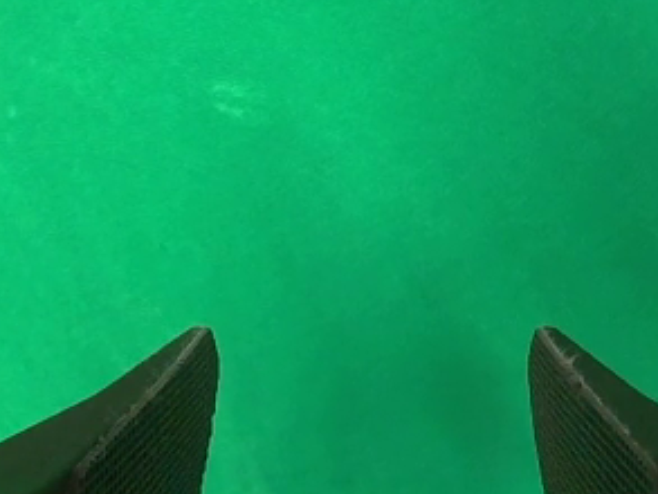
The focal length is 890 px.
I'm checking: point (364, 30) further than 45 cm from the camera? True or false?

False

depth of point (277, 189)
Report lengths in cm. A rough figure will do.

Approximately 22 cm

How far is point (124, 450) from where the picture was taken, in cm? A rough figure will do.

Approximately 10 cm

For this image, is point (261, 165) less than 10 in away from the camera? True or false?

True

